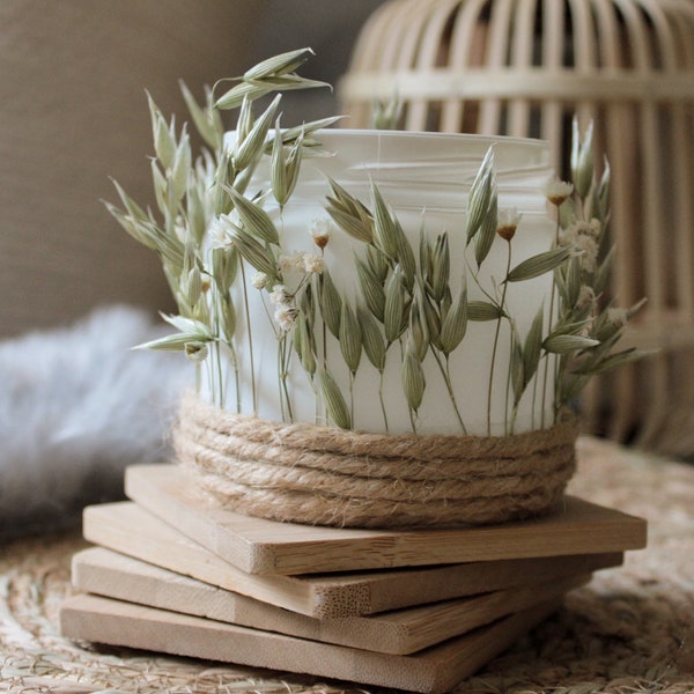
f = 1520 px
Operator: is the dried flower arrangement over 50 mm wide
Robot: Yes
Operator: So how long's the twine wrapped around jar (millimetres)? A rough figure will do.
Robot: 93 mm
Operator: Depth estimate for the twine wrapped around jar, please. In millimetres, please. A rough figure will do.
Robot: 358 mm
